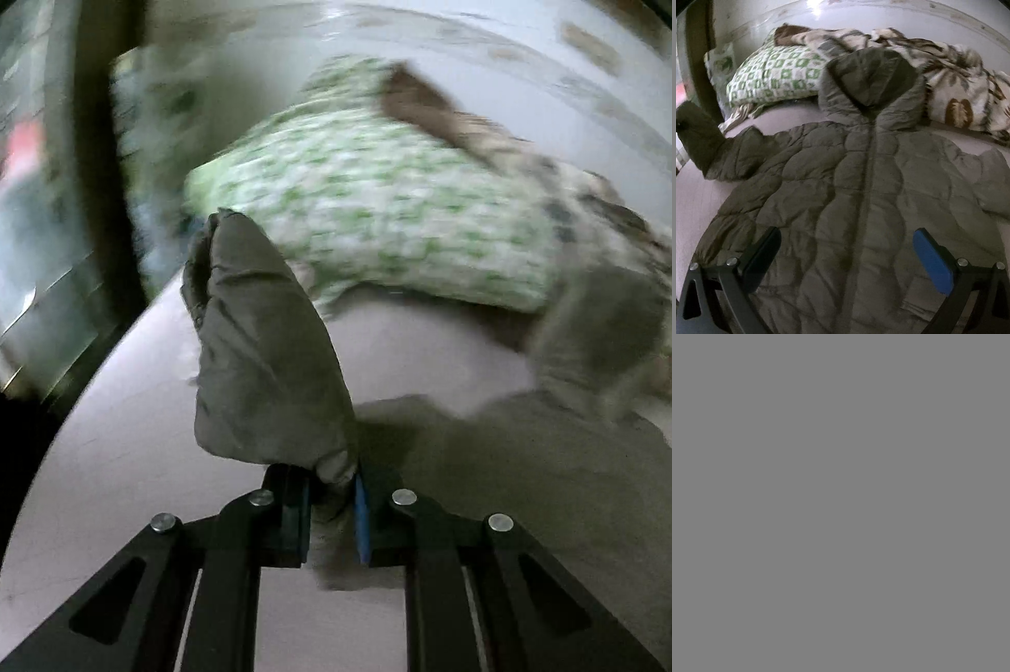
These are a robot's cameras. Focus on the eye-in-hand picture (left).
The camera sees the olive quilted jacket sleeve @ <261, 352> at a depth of 93 millimetres.
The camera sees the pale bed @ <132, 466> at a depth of 253 millimetres.
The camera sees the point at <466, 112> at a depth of 520 millimetres.
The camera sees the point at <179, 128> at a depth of 490 millimetres.
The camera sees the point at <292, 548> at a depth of 65 millimetres.
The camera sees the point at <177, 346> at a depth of 379 millimetres.
